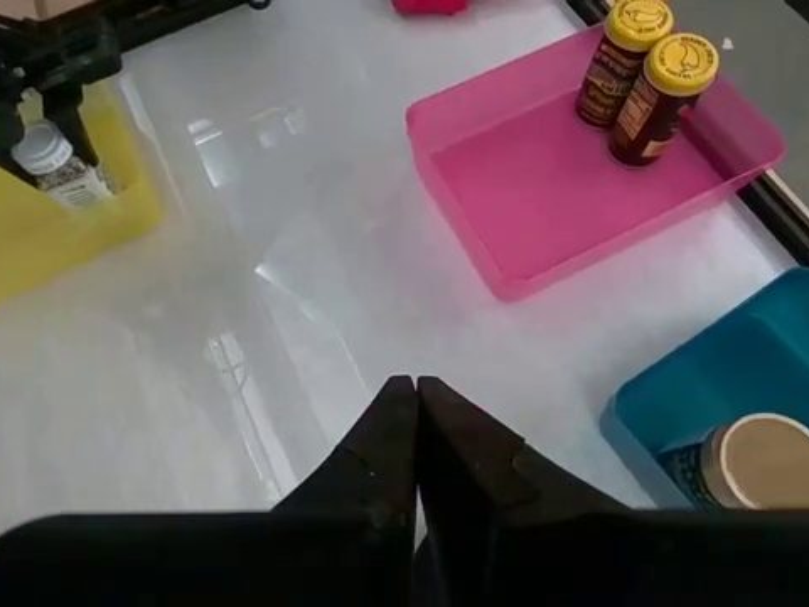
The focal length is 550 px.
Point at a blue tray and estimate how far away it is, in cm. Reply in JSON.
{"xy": [792, 359], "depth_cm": 41.7}
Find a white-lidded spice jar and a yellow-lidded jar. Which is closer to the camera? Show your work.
White-lidded spice jar: pixel (755, 466), depth ≈ 29.6 cm
Yellow-lidded jar: pixel (610, 73), depth ≈ 45.6 cm
Compare the depths: 29.6 < 45.6
Closer: white-lidded spice jar
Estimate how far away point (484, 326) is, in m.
0.458
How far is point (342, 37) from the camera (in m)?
0.593
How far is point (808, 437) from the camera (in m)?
0.295
